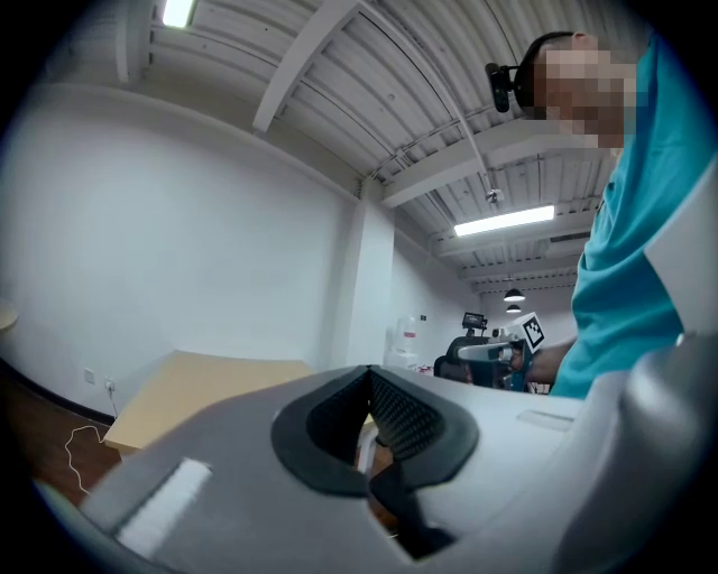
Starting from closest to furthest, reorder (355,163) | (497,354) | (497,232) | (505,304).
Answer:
(497,354)
(355,163)
(497,232)
(505,304)

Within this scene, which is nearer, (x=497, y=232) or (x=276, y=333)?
(x=276, y=333)

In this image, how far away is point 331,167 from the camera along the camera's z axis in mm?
1558

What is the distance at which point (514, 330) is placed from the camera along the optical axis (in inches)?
10.00

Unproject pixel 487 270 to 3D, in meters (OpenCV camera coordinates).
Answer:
(3.402, -0.406, 3.894)

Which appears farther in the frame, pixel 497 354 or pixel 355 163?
pixel 355 163

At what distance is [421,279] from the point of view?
2.81 m

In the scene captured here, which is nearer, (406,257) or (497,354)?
(497,354)

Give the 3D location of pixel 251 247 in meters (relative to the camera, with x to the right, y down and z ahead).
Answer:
(-0.822, -0.296, 1.149)

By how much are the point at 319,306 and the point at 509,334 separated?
1425mm

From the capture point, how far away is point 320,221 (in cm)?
156.5

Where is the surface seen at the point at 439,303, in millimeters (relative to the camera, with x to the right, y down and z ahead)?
(1608, 352, 3241)

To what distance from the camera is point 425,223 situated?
2.73m

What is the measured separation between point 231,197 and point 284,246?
1.877 ft

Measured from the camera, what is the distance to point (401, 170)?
5.637ft

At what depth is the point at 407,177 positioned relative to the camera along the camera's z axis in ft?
5.30

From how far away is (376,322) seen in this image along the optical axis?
166.5cm

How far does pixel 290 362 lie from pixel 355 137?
7.080 feet

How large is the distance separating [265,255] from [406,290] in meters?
1.95

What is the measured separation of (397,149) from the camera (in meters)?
1.46

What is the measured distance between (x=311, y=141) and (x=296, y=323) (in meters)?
1.80

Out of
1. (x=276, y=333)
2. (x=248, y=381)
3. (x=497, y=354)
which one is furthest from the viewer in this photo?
(x=276, y=333)

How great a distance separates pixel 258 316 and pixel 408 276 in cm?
209.8
